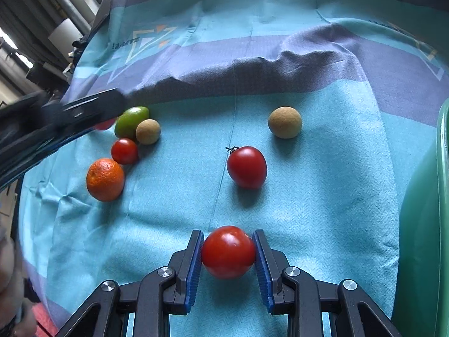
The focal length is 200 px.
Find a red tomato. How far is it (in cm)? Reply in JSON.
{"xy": [228, 251], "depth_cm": 9.7}
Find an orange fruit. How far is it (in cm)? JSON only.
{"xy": [105, 174], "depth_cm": 15.2}
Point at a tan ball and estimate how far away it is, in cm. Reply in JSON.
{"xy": [284, 121], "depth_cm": 13.6}
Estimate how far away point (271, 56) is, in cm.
15.2
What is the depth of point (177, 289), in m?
0.072
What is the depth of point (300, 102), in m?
0.150
